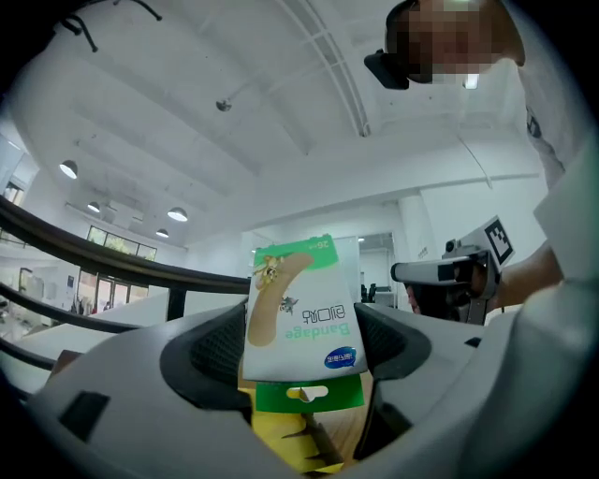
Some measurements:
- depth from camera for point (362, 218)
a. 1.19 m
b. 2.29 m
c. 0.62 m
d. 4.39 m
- d
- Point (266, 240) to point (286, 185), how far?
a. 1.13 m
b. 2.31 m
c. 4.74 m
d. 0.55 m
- b
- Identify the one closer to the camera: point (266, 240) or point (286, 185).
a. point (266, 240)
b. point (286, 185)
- b
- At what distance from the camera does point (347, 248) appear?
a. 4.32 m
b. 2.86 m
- a
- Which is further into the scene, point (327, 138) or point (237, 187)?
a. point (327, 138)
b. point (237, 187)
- b
